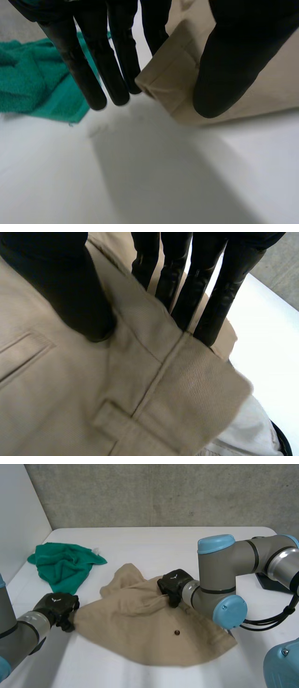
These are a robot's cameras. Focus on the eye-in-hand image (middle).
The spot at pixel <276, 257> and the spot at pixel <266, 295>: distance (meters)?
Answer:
0.146 meters.
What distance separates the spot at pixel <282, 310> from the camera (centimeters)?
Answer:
42.4 centimeters.
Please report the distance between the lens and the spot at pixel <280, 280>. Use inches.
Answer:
19.9 inches.
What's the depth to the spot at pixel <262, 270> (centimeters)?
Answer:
53.2 centimeters.
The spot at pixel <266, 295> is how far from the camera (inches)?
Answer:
17.6 inches.
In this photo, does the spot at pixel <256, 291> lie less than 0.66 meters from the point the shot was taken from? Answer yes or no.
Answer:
Yes.
